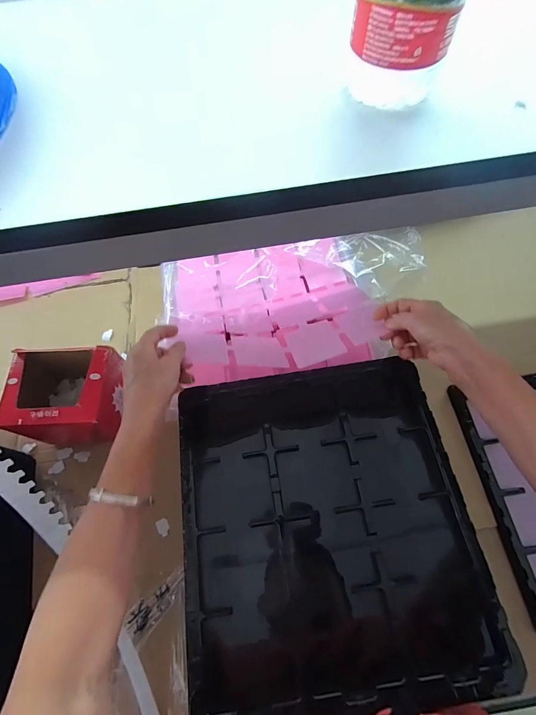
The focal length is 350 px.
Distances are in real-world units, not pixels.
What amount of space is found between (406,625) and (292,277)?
0.537m

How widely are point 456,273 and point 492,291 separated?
0.429ft

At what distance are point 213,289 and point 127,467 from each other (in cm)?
40.3

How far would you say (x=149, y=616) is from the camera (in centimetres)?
50.6

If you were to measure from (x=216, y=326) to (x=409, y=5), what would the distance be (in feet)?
1.380

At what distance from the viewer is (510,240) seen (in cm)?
94.3

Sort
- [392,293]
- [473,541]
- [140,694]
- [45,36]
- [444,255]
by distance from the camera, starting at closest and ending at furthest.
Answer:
[45,36], [473,541], [140,694], [392,293], [444,255]

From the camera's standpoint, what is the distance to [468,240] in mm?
1046

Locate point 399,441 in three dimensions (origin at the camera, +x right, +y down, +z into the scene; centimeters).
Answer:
(17.6, 11.3, 46.8)

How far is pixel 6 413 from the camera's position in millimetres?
495

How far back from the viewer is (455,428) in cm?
60.4

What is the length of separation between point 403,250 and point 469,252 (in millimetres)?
582

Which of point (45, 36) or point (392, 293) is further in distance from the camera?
point (392, 293)

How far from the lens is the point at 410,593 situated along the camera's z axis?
38.5cm

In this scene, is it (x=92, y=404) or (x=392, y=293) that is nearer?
(x=92, y=404)

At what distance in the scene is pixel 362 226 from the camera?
1.309m

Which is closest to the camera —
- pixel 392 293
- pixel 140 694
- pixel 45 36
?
pixel 45 36

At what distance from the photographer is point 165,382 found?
386 millimetres

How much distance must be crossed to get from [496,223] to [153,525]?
112.1 centimetres

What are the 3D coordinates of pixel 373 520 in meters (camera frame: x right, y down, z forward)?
(0.127, 0.196, 0.418)

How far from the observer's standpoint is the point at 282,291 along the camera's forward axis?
2.110 feet

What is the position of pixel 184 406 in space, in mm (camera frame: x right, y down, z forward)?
(-116, 67, 481)

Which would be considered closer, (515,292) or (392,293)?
(392,293)
